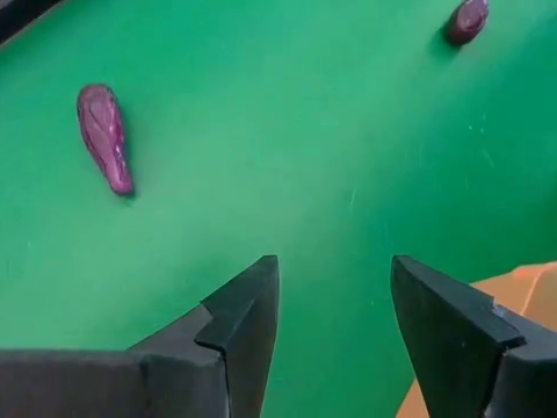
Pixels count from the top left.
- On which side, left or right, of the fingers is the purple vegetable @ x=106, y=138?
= left
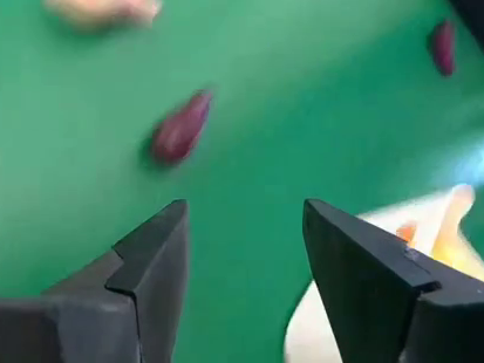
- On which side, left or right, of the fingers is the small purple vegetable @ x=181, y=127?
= left
